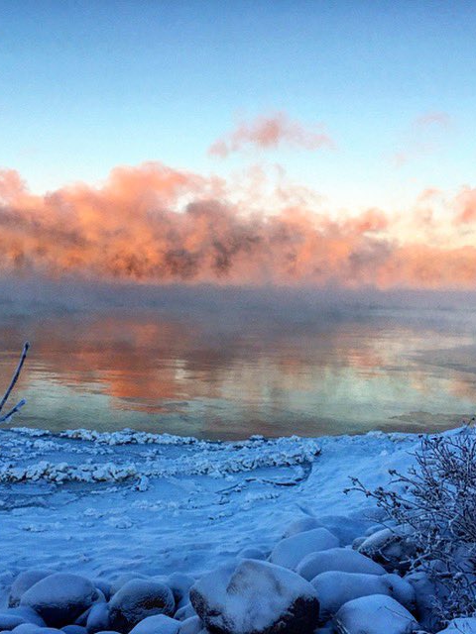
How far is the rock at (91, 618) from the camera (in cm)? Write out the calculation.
Opposite edges: (77, 622), (109, 622)
Physical span ≈ 25.1 cm
Apparent span = 109 − 77 = 32 px
Focal length ≈ 530 px
Depth = focal length × physical span ÷ apparent span = 530 × 25.1 ÷ 32 = 415.7 cm
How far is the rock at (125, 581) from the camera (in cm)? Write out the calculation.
Opposite edges: (108, 594), (145, 575)
Physical span ≈ 37.1 cm
Apparent span = √((145 − 108)² + (594 − 575)²) = 42 px
Depth = focal length × physical span ÷ apparent span = 530 × 37.1 ÷ 42 = 468.2 cm
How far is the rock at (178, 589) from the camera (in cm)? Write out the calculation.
Opposite edges: (179, 572), (179, 606)
Physical span ≈ 29.7 cm
Apparent span = 606 − 572 = 34 px
Depth = focal length × physical span ÷ apparent span = 530 × 29.7 ÷ 34 = 463.0 cm
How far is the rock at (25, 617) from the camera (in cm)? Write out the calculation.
Opposite edges: (5, 612), (43, 619)
Physical span ≈ 29.7 cm
Apparent span = √((43 − 5)² + (619 − 612)²) = 39 px
Depth = focal length × physical span ÷ apparent span = 530 × 29.7 ÷ 39 = 403.6 cm
